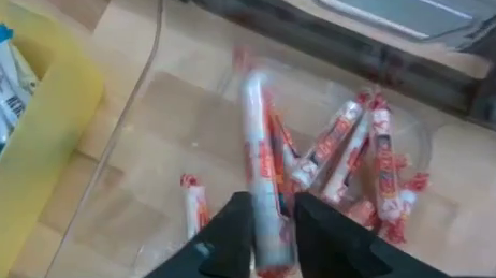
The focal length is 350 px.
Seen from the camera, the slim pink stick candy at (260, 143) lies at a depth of 4.6 inches.
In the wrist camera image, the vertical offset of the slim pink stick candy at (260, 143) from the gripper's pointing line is 0.7 inches up.
